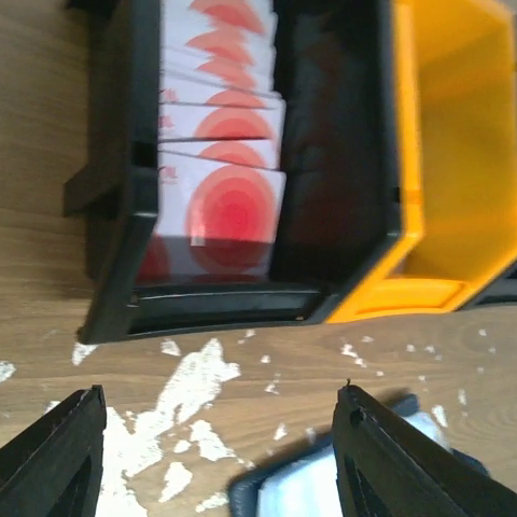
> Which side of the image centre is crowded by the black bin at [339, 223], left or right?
Right
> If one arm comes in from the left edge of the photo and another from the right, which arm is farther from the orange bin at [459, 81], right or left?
Left
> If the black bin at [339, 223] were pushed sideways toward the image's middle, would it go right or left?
Left
